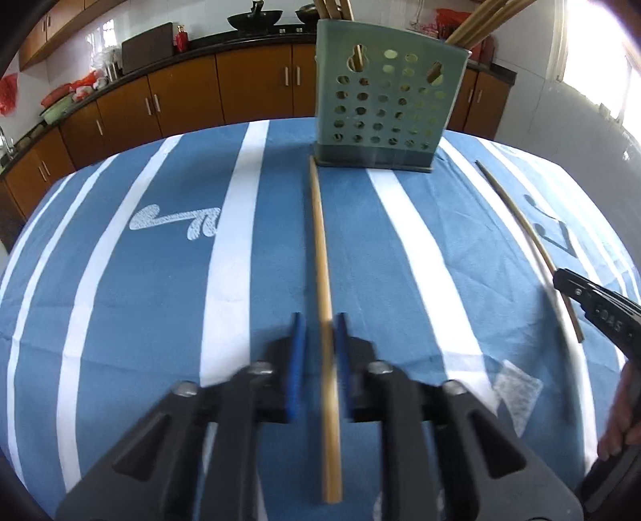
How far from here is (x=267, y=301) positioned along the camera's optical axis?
0.450 ft

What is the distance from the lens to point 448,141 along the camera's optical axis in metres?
0.302

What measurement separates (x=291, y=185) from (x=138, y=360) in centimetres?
17.8

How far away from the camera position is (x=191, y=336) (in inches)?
4.73

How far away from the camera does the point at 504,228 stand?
0.616 feet

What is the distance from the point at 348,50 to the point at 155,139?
4.624ft

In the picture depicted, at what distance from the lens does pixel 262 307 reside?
0.135 metres

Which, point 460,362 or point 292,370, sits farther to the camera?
point 460,362

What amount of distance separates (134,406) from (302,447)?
0.313ft

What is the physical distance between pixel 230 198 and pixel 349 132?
12.0cm

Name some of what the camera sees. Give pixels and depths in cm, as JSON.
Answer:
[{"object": "striped tablecloth", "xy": [160, 305], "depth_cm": 13.0}]

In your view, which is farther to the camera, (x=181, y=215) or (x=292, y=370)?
(x=181, y=215)

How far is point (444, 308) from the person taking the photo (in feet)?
0.448

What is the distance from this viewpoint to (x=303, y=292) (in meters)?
0.142

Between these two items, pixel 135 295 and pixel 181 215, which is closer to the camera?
pixel 135 295

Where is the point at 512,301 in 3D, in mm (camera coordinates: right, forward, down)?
(141, 139, 29)

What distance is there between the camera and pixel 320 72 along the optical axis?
0.512 feet

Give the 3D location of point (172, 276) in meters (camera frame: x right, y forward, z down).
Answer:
(-0.098, 0.144, 0.010)
